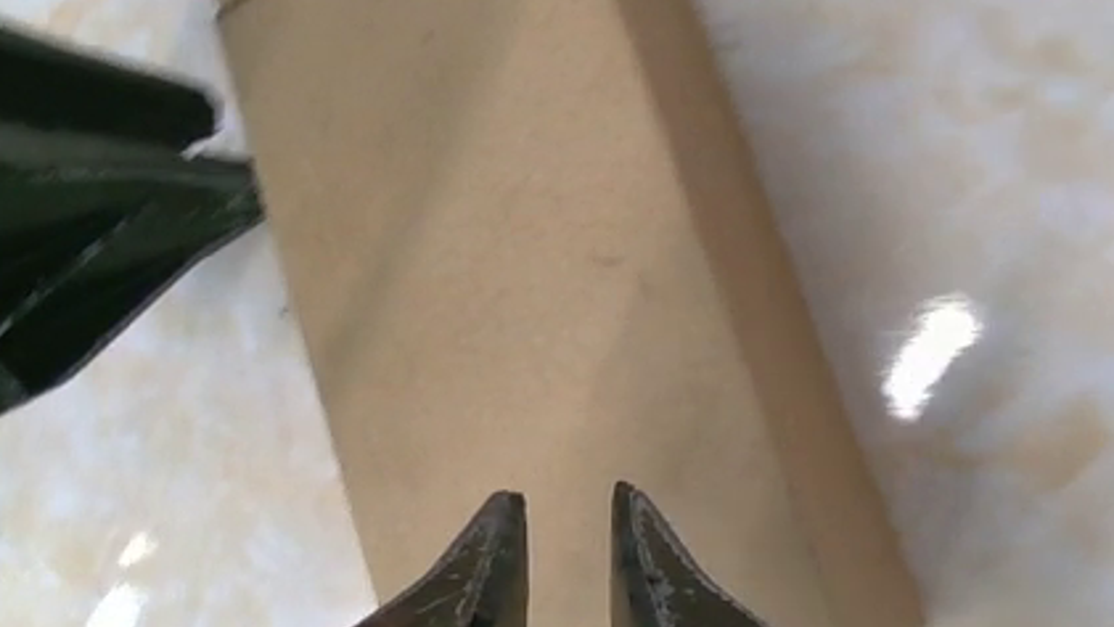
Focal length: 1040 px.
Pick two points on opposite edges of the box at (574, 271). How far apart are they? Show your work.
Physical size ≈ 10.1 cm
Endpoints: (315, 368), (764, 201)
Size in pixels = √((764 − 315)² + (368 − 201)²) = 479 px
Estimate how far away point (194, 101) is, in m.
0.276
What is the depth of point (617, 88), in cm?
18.5
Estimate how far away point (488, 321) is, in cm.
20.1
